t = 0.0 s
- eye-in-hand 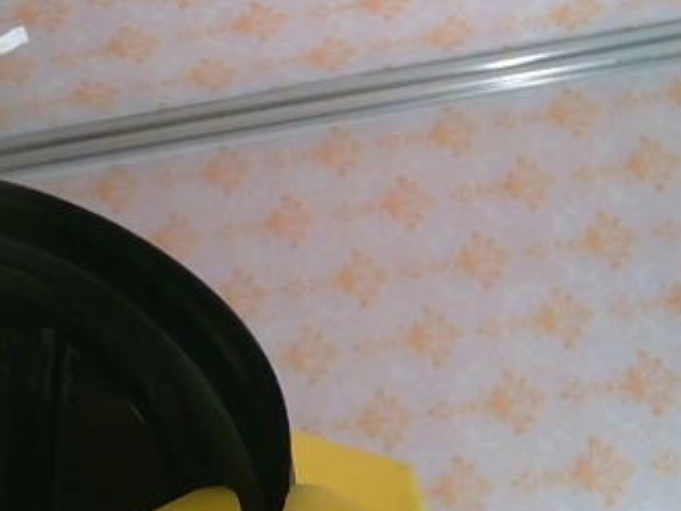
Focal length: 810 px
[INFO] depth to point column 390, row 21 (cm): 77
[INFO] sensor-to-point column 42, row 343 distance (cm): 11
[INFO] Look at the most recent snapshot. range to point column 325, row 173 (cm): 85
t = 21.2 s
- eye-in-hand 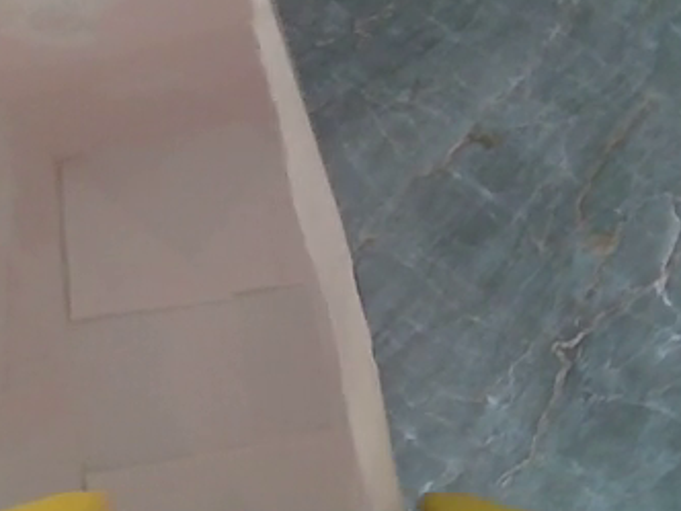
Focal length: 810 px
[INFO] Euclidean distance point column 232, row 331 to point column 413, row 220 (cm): 9
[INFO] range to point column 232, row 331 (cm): 34
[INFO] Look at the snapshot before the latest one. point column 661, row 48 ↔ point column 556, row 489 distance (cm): 45
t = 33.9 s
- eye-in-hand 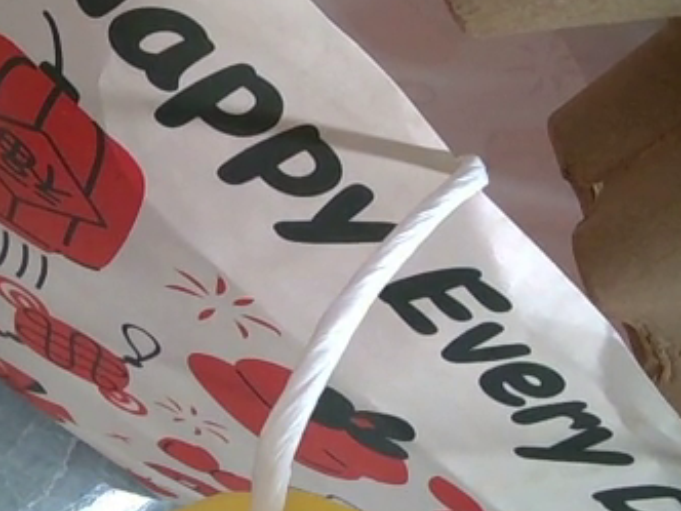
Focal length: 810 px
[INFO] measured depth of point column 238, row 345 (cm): 16
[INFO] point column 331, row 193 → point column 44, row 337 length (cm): 13
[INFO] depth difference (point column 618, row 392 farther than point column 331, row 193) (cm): 2
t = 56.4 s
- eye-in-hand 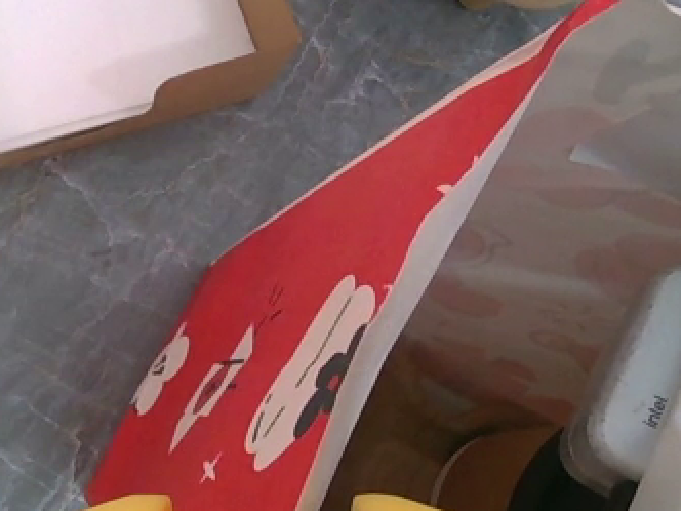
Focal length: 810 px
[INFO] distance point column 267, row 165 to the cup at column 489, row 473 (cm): 16
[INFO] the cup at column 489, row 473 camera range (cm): 31
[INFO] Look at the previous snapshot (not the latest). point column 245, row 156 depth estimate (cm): 12
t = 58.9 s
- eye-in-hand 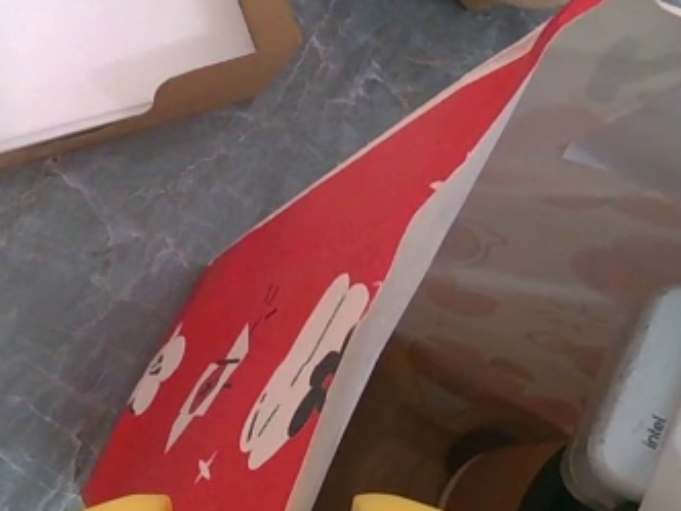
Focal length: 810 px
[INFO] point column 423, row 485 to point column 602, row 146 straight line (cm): 19
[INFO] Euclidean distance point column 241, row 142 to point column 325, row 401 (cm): 27
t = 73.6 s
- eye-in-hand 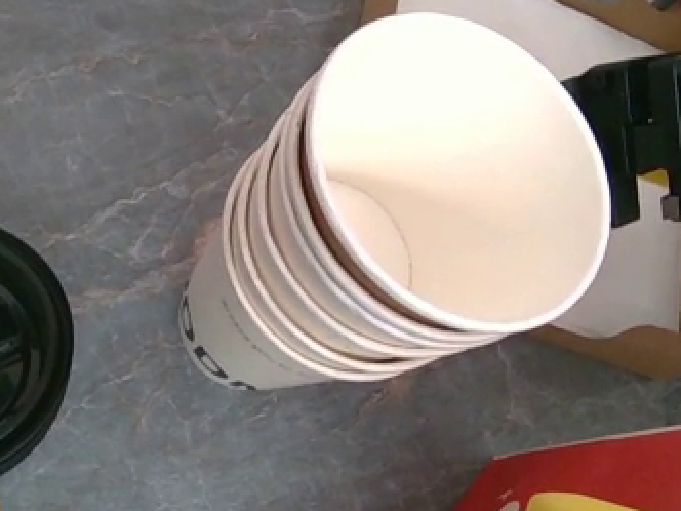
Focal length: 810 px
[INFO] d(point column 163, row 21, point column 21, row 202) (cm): 12
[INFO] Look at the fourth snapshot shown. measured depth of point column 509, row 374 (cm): 32
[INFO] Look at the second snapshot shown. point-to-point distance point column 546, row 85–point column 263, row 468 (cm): 20
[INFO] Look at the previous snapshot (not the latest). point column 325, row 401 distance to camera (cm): 10
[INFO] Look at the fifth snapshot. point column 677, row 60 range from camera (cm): 13
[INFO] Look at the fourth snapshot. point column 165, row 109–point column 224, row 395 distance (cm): 19
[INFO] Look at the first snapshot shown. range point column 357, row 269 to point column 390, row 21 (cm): 24
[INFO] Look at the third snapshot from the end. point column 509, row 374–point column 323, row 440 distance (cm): 23
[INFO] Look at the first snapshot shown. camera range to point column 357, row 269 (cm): 82
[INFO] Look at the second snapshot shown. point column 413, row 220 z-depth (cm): 35
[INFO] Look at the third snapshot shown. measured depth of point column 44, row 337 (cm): 22
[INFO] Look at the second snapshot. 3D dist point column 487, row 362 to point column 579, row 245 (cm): 6
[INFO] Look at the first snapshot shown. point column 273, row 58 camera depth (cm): 80
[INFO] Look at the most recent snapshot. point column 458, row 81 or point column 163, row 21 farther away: point column 163, row 21
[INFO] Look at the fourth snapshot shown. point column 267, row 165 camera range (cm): 37
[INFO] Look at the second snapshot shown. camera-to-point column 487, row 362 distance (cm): 34
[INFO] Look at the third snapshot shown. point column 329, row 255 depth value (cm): 13
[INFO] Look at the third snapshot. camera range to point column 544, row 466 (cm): 16
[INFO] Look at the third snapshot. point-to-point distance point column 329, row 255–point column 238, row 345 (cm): 4
